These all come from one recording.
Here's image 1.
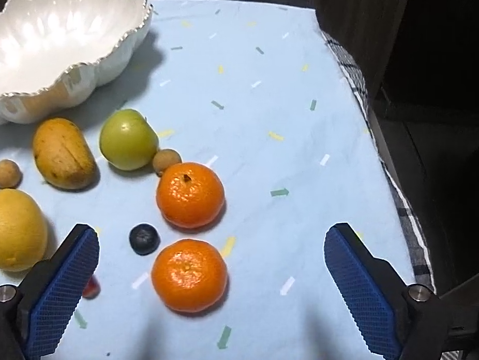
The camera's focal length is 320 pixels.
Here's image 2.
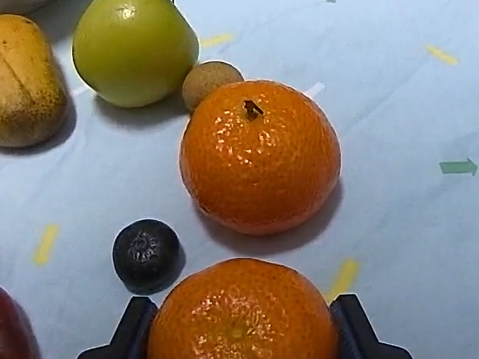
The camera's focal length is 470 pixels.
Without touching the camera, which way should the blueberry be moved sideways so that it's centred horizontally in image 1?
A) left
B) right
B

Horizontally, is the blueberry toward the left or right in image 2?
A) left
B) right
A

